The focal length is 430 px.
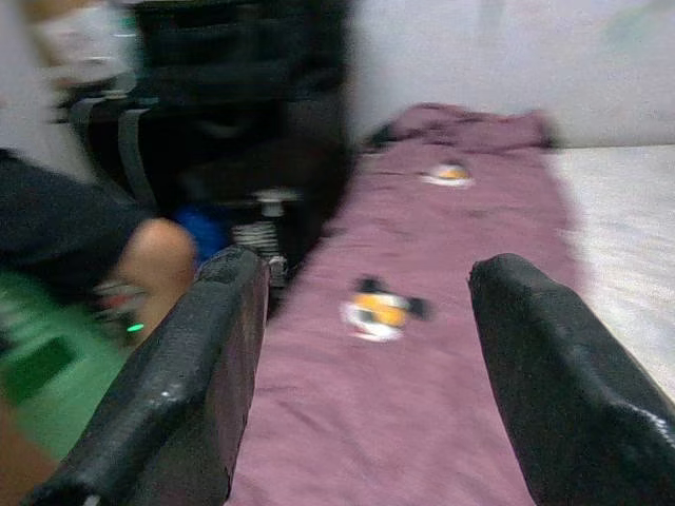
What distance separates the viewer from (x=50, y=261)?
0.705 m

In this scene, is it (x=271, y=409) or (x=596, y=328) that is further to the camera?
(x=271, y=409)

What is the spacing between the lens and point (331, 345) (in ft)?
1.857

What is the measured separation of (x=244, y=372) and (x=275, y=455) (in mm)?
403

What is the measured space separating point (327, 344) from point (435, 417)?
17.9cm

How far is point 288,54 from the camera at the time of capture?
0.863m

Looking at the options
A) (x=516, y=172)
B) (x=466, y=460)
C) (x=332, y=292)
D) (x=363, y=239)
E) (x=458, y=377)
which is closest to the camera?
(x=466, y=460)

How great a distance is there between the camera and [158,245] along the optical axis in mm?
777

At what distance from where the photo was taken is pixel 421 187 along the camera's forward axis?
0.904m

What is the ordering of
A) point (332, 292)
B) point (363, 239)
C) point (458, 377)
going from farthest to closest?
point (363, 239)
point (332, 292)
point (458, 377)

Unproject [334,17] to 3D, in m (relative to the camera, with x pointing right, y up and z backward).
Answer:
(-0.002, 0.485, -0.902)

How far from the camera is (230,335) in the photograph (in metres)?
0.067

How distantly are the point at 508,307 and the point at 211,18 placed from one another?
949mm

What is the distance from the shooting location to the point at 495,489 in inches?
14.06

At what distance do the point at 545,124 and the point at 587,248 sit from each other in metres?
0.423

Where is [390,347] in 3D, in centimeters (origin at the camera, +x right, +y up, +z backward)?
(7.0, -12.7, -54.5)

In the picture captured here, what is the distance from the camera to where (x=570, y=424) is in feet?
0.201

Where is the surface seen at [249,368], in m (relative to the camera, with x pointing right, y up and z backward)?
(-0.017, -0.024, -0.084)

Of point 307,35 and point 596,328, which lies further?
point 307,35

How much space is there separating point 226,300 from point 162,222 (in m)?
0.793

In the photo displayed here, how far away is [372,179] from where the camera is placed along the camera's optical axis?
991 mm

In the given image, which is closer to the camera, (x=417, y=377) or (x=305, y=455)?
(x=305, y=455)

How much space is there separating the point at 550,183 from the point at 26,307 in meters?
1.012
